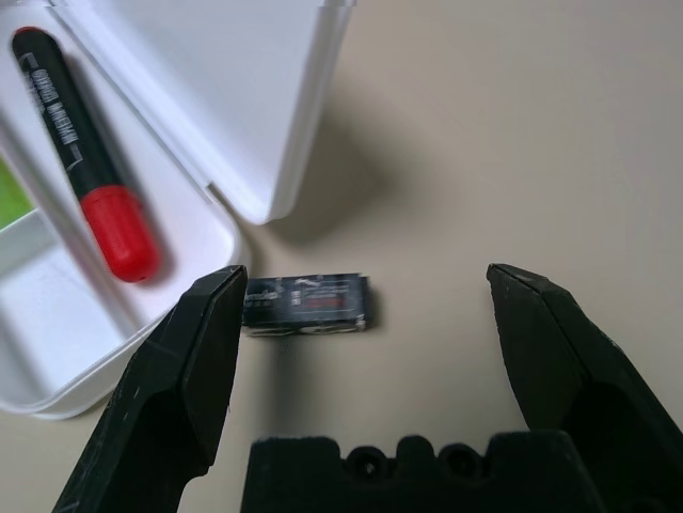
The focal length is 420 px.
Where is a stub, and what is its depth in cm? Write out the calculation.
Position in the image: (306, 302)
Edge pixels: (303, 276), (306, 334)
Apparent span = √((306 − 303)² + (334 − 276)²) = 58 px
Real span ≈ 1.8 cm
Distance from the camera = focal length × real span / apparent span = 420 × 1.8 / 58 = 13.0 cm
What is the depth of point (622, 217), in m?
0.151
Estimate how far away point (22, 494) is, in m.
0.121
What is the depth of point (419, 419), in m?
0.127
